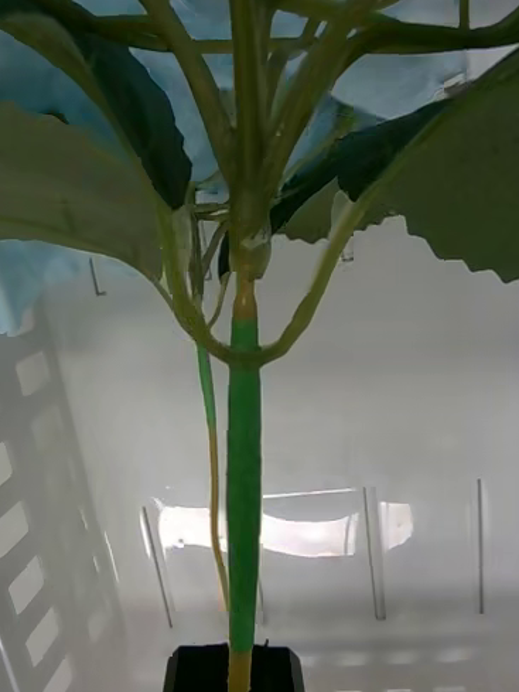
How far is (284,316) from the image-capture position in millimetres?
244

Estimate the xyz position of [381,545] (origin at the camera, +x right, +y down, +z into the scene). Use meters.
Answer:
(0.059, 0.097, 0.264)

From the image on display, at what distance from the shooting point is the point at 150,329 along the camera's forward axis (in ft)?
0.82

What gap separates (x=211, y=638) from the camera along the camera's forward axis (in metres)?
0.28

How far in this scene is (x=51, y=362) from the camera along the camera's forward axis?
25.0cm

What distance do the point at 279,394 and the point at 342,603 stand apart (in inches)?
4.54

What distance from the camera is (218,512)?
0.27 metres

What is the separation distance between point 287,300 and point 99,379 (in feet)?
0.31

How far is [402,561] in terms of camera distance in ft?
0.87

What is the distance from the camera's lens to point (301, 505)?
0.26m

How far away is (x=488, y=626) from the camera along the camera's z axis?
0.27 m

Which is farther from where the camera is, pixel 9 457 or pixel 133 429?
pixel 133 429

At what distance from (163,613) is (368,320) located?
18.7 cm

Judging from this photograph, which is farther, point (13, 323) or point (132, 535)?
point (132, 535)

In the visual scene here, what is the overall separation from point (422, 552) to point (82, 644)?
167mm

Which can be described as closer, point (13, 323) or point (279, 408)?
point (13, 323)

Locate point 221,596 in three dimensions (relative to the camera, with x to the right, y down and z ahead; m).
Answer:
(-0.020, 0.130, 0.279)

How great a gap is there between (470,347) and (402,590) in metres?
0.12

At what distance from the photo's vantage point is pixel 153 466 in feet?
0.87

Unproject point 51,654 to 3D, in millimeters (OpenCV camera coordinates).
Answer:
(-88, 130, 221)

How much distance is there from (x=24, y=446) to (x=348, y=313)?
0.481ft
